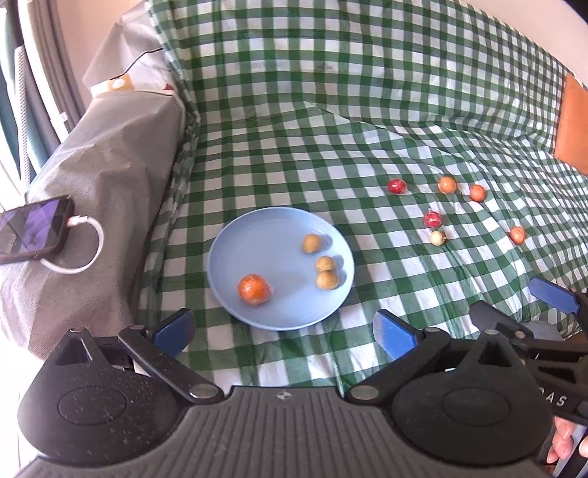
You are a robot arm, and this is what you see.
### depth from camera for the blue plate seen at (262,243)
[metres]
0.399

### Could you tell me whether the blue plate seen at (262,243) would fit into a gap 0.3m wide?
Yes

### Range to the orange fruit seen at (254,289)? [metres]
0.323

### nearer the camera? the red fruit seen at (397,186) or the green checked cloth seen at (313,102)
red fruit

